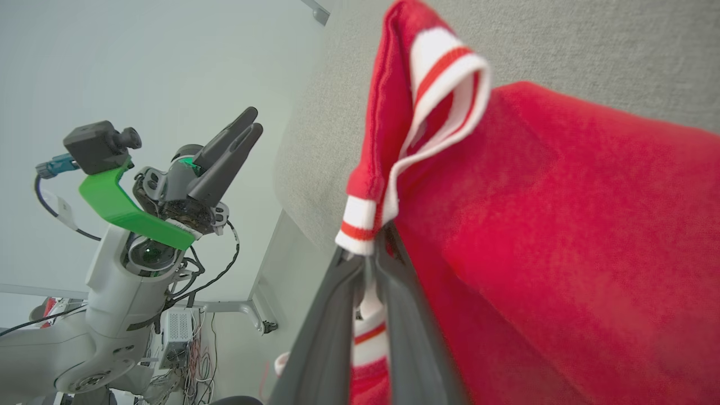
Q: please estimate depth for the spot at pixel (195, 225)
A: Maybe 27.2cm.
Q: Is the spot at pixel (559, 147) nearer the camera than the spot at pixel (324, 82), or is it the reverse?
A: That would be the spot at pixel (559, 147).
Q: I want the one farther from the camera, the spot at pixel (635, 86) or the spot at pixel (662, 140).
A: The spot at pixel (635, 86) is further away.
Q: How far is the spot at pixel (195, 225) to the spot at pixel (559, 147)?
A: Just about 30.7cm.
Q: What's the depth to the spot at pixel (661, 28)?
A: Depth: 14.0cm.
